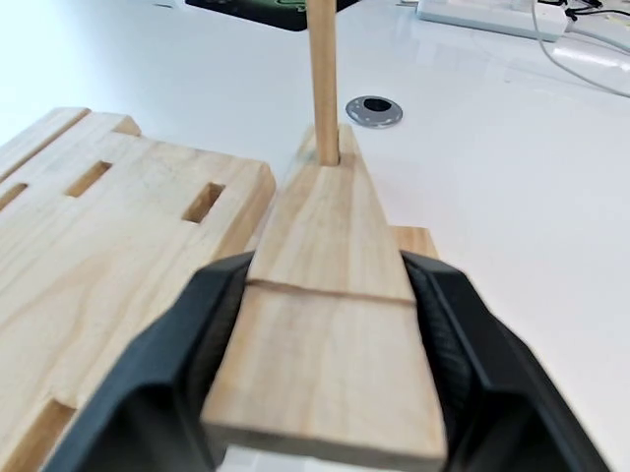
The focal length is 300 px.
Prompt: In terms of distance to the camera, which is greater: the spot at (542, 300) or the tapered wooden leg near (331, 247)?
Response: spot at (542, 300)

